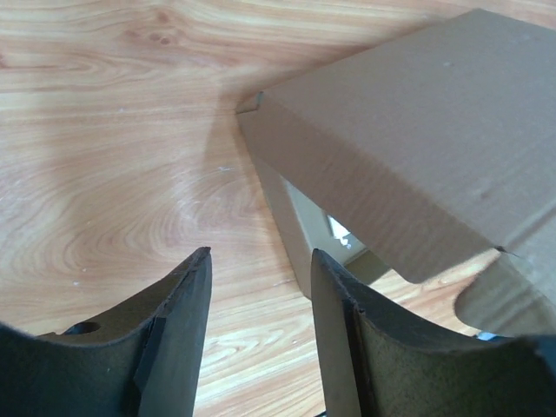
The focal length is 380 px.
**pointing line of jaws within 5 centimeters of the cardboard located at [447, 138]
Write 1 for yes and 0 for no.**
0

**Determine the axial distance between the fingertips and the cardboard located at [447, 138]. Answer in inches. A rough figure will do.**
2 inches

